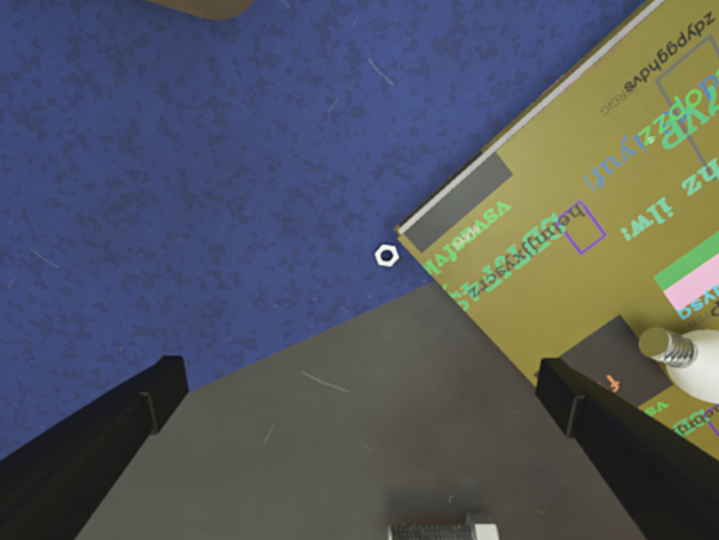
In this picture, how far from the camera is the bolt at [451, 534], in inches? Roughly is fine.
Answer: Roughly 9 in.
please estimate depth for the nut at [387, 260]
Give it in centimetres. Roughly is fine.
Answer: That's 17 cm.
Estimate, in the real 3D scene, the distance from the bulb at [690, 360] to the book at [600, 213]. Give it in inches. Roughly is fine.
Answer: I'd say 3 in.
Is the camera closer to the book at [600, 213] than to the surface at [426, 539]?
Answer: yes
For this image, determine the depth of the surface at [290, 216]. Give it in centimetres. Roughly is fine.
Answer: The camera is 16 cm from the surface at [290, 216].
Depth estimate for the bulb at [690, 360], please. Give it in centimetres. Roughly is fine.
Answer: 15 cm or so.
